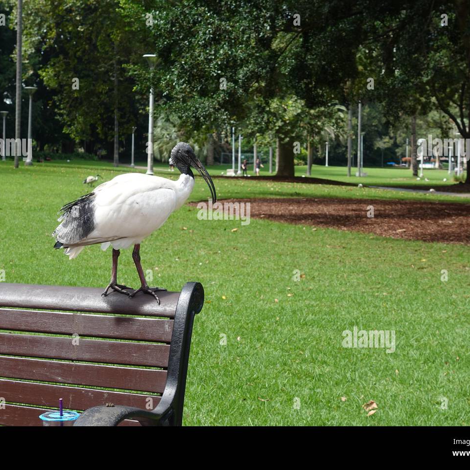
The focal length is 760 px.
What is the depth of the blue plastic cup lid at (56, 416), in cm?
313.5
